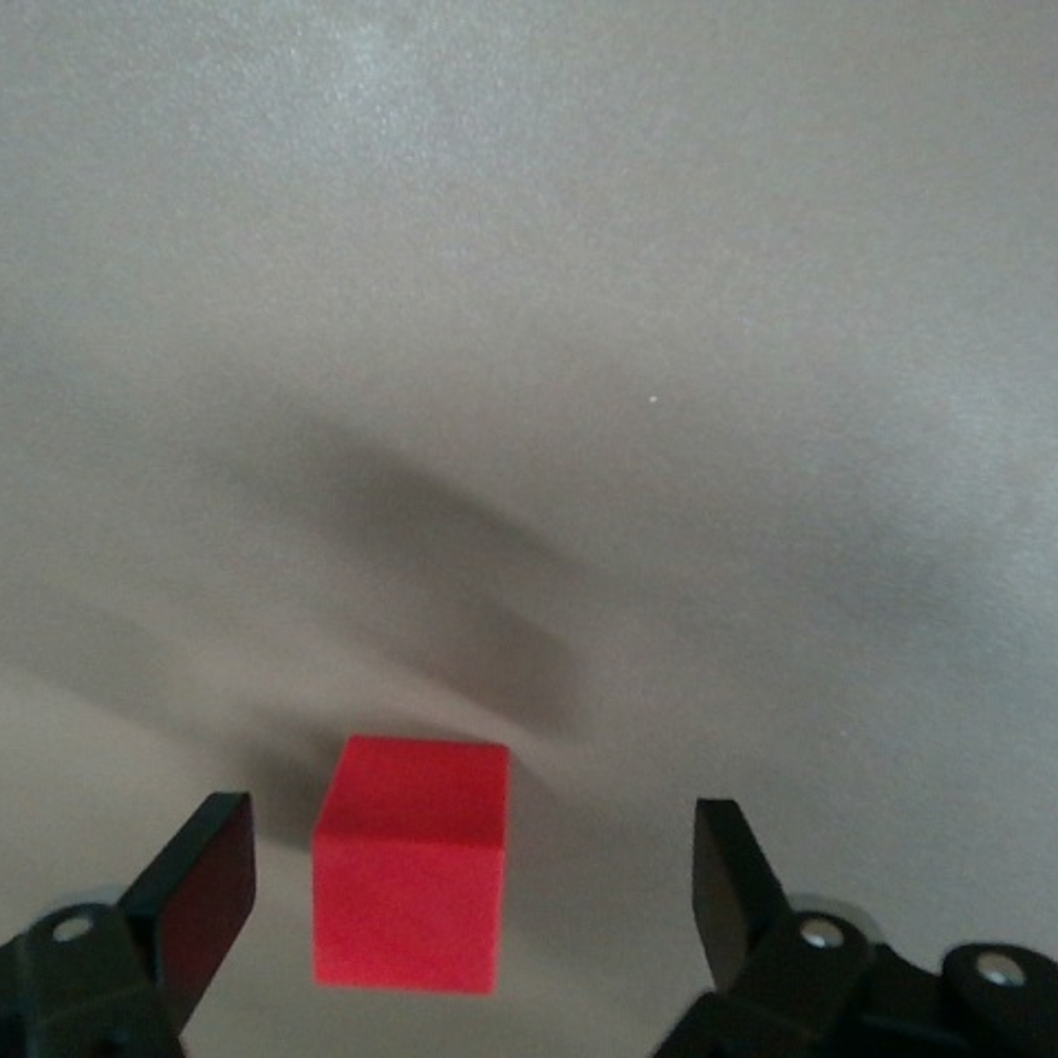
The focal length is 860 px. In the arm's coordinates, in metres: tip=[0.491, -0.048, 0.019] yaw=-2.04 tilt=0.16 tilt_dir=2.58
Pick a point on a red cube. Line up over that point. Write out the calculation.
Red cube: pixel (408, 893)
Where the gripper would land: (473, 861)
Offset right in the picture ≈ -0.010 m
Offset up in the picture ≈ 0.003 m
Picture right, in the arm's axes = (cos(yaw), sin(yaw)) = (cos(-2.04), sin(-2.04)) = (-0.452, -0.892)
Picture up, in the arm's axes = (-sin(yaw), cos(yaw)) = (0.892, -0.452)
Move = offset right × picture right + offset up × picture up = -0.010 × (-0.452, -0.892) + 0.003 × (0.892, -0.452) = (0.007, 0.008) m
Goal = tip + move = (0.491, -0.048) + (0.007, 0.008) = (0.498, -0.040) m
Length of the move = √(0.007² + 0.008²) = 0.011 m
Lined up before moving (within 0.02 m)? 0.011 < 0.02, so yes
